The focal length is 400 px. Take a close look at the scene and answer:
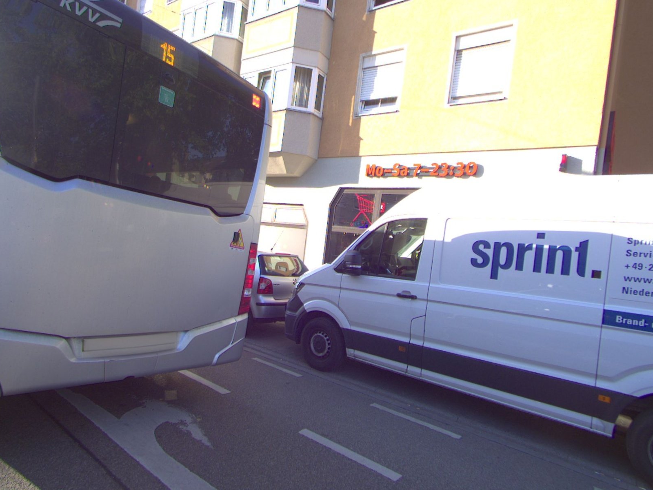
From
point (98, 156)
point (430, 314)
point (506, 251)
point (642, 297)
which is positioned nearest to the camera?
point (98, 156)

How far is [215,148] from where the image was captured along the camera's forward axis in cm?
340

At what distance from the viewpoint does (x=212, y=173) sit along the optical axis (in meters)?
3.42

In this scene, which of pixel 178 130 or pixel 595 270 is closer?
pixel 178 130

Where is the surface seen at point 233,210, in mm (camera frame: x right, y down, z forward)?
(-859, -303, 3650)

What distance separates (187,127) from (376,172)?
787cm

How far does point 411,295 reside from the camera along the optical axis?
470 centimetres

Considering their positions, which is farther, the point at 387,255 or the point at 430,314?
the point at 387,255

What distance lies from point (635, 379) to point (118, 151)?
175 inches

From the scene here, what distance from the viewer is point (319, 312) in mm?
5637

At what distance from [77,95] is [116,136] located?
321 millimetres

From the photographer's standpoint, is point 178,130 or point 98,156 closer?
point 98,156

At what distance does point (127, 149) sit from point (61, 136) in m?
0.43

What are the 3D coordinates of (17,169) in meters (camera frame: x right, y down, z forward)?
(-1.92, -0.45, 2.41)

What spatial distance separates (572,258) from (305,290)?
3.19 m

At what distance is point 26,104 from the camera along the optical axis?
230 centimetres

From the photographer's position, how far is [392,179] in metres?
10.4

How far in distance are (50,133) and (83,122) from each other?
21 cm

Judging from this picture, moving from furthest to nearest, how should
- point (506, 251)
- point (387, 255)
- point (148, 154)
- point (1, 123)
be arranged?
1. point (387, 255)
2. point (506, 251)
3. point (148, 154)
4. point (1, 123)

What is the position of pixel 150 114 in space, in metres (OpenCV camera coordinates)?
(-1.31, -0.93, 2.94)

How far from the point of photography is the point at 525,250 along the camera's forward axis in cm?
407

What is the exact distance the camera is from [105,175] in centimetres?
266

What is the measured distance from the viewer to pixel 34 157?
234 centimetres
